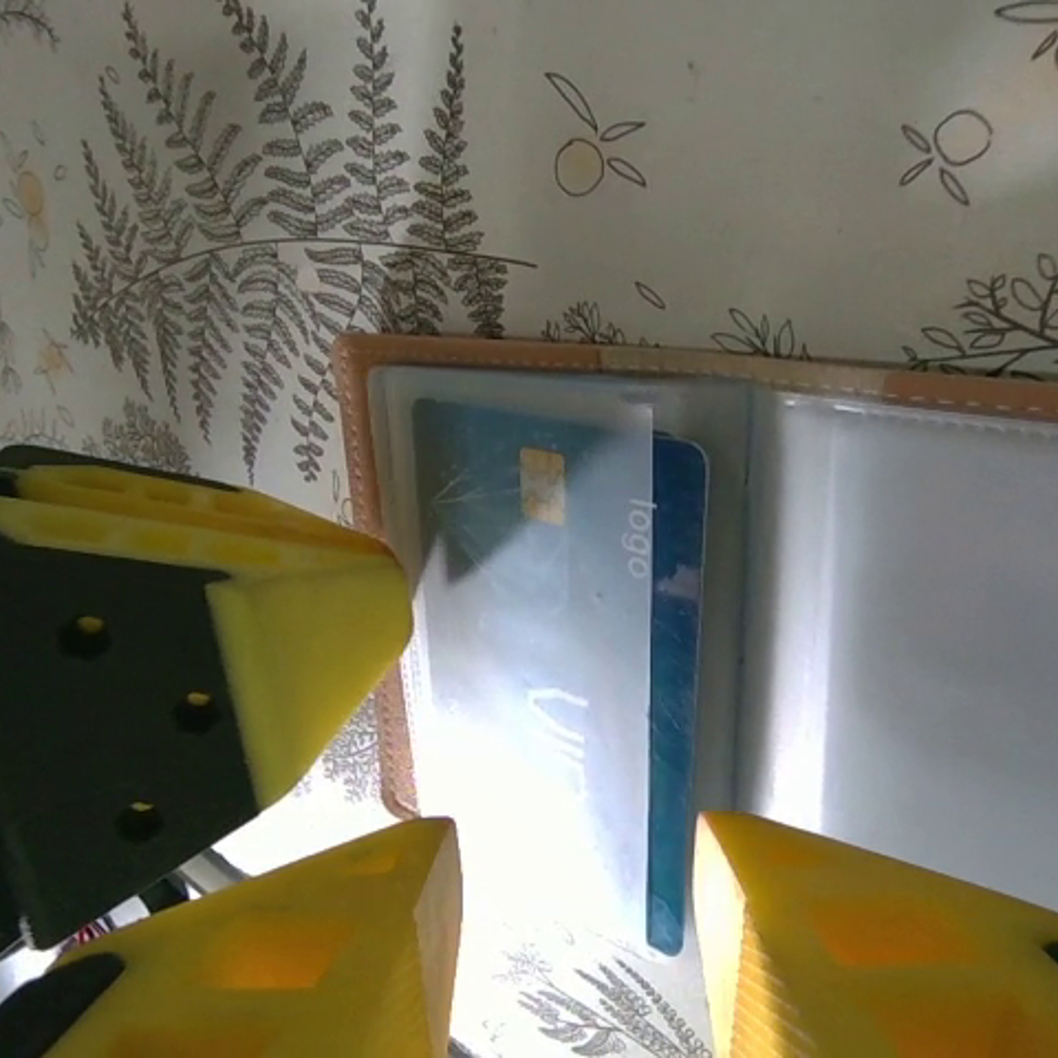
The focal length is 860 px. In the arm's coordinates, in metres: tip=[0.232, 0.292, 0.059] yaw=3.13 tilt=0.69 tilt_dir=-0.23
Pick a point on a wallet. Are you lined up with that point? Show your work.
Wallet: pixel (962, 605)
Spot straight below the gripper: (747, 713)
Error right in the image ≈ 0.025 m
Error up in the image ≈ 0.021 m
Image right, in the arm's axes = (cos(yaw), sin(yaw)) = (cos(3.13), sin(3.13)) = (-1.000, 0.012)
Image up, in the arm's axes = (-sin(yaw), cos(yaw)) = (-0.012, -1.000)
Move = error right × image right + error up × image up = 0.025 × (-1.000, 0.012) + 0.021 × (-0.012, -1.000) = (-0.025, -0.021) m
Goal = tip + move = (0.232, 0.292) + (-0.025, -0.021) = (0.207, 0.271) m
Distance to move = √((-0.025)² + (-0.021)²) = 0.033 m
Lined up (within 0.02 m)? 0.033 ≥ 0.02, so no
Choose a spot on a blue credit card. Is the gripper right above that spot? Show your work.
Blue credit card: pixel (682, 468)
Spot straight below the gripper: (747, 713)
Error right in the image ≈ -0.008 m
Error up in the image ≈ 0.036 m
Image right, in the arm's axes = (cos(yaw), sin(yaw)) = (cos(3.13), sin(3.13)) = (-1.000, 0.012)
Image up, in the arm's axes = (-sin(yaw), cos(yaw)) = (-0.012, -1.000)
Move = error right × image right + error up × image up = -0.008 × (-1.000, 0.012) + 0.036 × (-0.012, -1.000) = (0.008, -0.036) m
Goal = tip + move = (0.232, 0.292) + (0.008, -0.036) = (0.240, 0.256) m
Distance to move = √(0.008² + (-0.036)²) = 0.037 m
Lined up (within 0.02 m)? 0.037 ≥ 0.02, so no
